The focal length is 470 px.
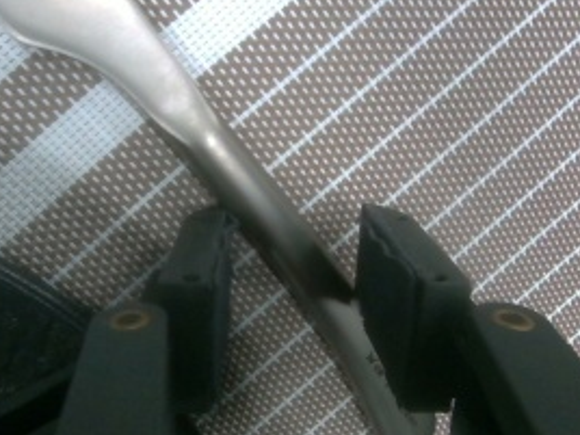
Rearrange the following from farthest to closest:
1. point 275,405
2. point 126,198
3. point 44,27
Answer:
1. point 275,405
2. point 126,198
3. point 44,27

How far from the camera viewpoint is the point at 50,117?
0.287 feet

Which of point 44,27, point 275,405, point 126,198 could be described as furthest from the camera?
point 275,405

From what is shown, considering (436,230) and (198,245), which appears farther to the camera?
(436,230)

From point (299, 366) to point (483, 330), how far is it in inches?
2.48

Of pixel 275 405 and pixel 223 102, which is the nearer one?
pixel 223 102

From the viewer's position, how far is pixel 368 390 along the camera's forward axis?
0.104 m

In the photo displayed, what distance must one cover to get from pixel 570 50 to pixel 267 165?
3.20 inches

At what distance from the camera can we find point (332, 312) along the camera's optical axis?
9.6 centimetres

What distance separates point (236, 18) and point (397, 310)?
64mm

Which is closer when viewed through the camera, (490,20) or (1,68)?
(1,68)

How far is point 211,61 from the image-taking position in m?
0.094

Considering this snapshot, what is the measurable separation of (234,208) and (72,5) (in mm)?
42

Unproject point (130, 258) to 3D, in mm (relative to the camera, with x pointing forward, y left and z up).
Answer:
(100, 35, -9)

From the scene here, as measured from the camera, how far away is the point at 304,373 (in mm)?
121

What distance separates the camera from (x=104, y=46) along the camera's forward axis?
2.82 inches

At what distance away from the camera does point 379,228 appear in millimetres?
85

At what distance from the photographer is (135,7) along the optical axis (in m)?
0.072

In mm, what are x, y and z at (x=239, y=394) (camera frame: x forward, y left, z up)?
(117, 13, -44)

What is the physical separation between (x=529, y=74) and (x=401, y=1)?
39 millimetres

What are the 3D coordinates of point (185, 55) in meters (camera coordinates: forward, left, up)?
(0.092, 0.021, 0.032)

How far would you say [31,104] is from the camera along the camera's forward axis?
8.6cm

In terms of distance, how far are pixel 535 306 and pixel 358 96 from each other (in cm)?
8.4
